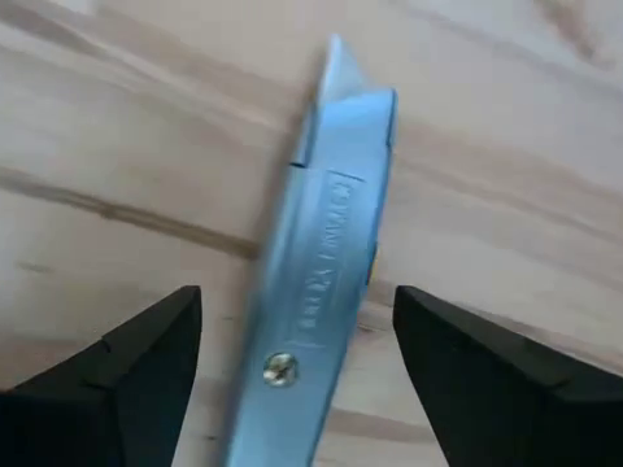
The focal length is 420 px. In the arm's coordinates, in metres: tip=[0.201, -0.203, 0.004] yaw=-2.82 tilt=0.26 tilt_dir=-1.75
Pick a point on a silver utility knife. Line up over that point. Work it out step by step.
Silver utility knife: pixel (317, 265)
Where the gripper would land: (302, 304)
Gap right in the image ≈ 0.003 m
Gap up in the image ≈ 0.011 m
Image right, in the arm's axes = (cos(yaw), sin(yaw)) = (cos(-2.82), sin(-2.82)) = (-0.949, -0.316)
Image up, in the arm's axes = (-sin(yaw), cos(yaw)) = (0.316, -0.949)
Move = gap right · image right + gap up · image up = 0.003 · (-0.949, -0.316) + 0.011 · (0.316, -0.949) = (0.001, -0.011) m
Target = tip + move = (0.201, -0.203) + (0.001, -0.011) = (0.202, -0.214) m
Length of the move = √(0.001² + (-0.011)²) = 0.011 m
Lined up before the move (within 0.02 m)? 0.011 < 0.02, so yes
